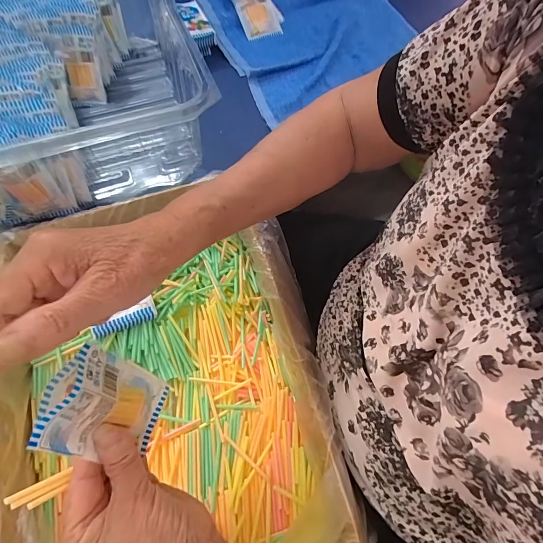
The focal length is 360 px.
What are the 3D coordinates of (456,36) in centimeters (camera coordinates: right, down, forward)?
(12.4, -15.8, 22.8)

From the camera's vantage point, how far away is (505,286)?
0.196 metres

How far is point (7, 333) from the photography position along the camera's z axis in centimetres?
18.0

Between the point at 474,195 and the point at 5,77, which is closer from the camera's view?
the point at 474,195

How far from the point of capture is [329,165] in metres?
0.313

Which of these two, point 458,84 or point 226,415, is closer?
point 458,84

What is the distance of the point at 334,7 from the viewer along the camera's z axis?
0.674m

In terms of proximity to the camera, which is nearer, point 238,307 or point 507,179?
point 507,179

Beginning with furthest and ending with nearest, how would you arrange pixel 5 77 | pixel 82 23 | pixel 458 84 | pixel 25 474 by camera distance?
pixel 82 23 > pixel 5 77 > pixel 25 474 > pixel 458 84

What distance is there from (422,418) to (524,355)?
0.101 meters

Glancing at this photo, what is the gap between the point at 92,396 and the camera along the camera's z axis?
23.1 centimetres

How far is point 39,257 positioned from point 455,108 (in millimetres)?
282

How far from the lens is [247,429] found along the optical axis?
0.367 m

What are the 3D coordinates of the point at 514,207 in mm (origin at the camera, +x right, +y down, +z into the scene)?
(129, -34, 184)

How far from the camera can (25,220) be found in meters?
0.442

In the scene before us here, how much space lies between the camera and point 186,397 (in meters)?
0.401

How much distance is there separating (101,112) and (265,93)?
0.260 metres

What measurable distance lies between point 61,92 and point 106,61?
0.330 feet

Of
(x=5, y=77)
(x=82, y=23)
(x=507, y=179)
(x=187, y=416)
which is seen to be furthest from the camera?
(x=82, y=23)

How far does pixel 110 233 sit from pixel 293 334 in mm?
188

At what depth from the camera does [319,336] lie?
0.373 meters

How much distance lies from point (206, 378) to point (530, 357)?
1.019ft

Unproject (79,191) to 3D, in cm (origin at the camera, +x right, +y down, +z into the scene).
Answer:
(-23.9, -10.1, 44.8)
